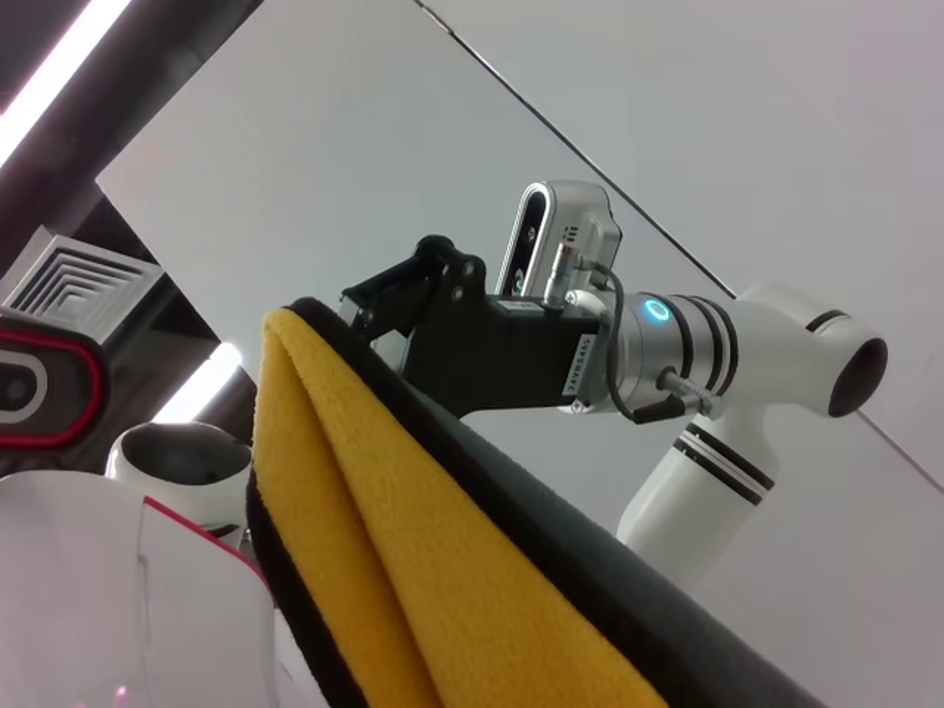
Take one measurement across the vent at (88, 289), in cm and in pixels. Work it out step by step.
Real size ≈ 43.2 cm
Edge pixels: (16, 263), (134, 306)
Size in the image = √((134 − 16)² + (306 − 263)²) = 126 px
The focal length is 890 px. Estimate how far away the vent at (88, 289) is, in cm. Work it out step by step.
Distance from the camera = focal length × real size ÷ size in the image = 890 × 43.2 ÷ 126 = 305.1 cm
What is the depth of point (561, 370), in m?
0.388
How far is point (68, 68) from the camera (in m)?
3.100
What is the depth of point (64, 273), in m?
3.073
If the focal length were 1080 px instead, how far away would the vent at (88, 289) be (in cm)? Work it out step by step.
Distance from the camera = focal length × real size ÷ size in the image = 1080 × 43.2 ÷ 126 = 370.3 cm
